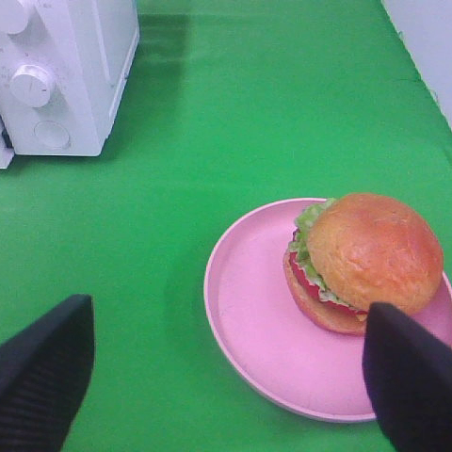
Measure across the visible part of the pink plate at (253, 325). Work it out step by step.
True size ≈ 18.3 cm
Edge pixels: (252, 211), (311, 417)
Size in the image = √((311 - 252)² + (417 - 211)²) = 214 px
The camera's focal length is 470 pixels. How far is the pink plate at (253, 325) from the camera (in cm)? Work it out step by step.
Depth = focal length × true size / size in the image = 470 × 18.3 / 214 = 40.2 cm
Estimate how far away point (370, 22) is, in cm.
78.4
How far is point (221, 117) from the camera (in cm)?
59.7
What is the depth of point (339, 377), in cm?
35.5
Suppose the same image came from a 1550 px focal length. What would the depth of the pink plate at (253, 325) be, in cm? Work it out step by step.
Depth = focal length × true size / size in the image = 1550 × 18.3 / 214 = 132.5 cm
